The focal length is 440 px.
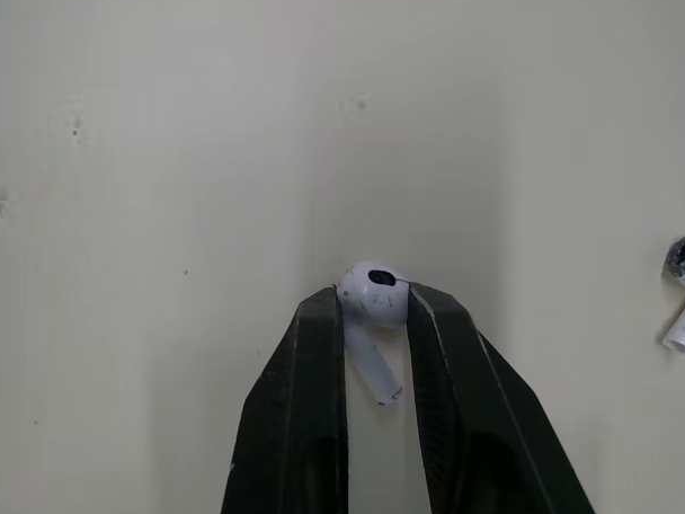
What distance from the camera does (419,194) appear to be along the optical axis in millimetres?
100

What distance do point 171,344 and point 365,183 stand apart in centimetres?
5.5

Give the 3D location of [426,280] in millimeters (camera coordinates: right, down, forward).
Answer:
(19, 5, 102)

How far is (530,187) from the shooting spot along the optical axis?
10.4 cm

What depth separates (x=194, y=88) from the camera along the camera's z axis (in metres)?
0.090

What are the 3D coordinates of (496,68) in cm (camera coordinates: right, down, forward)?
(3.4, -4.2, 9.9)

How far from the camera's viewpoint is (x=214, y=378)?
97 mm

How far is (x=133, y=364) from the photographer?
9.5 centimetres

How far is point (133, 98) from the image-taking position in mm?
89

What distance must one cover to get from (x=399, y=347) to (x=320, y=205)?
3.5cm

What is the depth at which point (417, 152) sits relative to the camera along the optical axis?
0.099 meters

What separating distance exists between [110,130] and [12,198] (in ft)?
0.081

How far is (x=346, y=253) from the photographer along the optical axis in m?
0.099

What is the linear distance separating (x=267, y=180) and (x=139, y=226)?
0.028m

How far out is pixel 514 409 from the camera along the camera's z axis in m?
0.063

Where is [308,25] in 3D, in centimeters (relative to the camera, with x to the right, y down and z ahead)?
(-0.7, -4.8, 9.2)

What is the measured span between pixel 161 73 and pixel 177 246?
0.035 m

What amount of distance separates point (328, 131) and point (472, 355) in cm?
5.5
